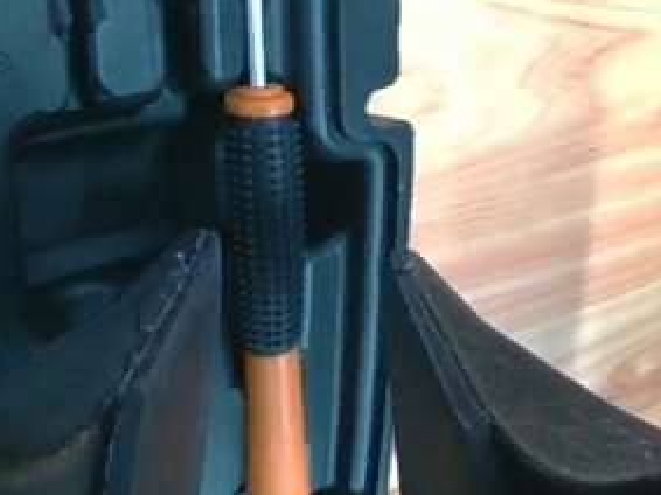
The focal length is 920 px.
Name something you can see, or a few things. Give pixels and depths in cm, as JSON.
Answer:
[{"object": "orange-and-black screwdriver", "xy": [265, 215], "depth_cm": 15.2}]

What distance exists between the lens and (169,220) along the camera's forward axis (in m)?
0.159

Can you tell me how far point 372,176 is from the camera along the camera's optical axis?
163 mm

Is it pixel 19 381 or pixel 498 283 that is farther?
pixel 498 283

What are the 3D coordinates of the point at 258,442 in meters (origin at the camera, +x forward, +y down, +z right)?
(0.166, 0.034, -0.013)

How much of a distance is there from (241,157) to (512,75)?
4.13 inches

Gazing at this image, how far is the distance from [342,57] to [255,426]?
67mm

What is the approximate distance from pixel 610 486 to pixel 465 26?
182 millimetres

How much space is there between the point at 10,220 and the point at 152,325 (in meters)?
0.035

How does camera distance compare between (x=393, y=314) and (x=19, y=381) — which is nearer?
(x=19, y=381)

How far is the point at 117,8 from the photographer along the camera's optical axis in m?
0.127

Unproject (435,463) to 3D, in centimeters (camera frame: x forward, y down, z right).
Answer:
(9.1, 2.1, 1.0)

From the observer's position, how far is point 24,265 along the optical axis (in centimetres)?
13.2

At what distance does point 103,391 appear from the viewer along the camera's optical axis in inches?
3.38

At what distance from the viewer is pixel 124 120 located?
0.145 m

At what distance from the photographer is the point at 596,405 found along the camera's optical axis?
88 mm

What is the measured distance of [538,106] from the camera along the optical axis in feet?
0.786

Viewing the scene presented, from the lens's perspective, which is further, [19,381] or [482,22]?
[482,22]
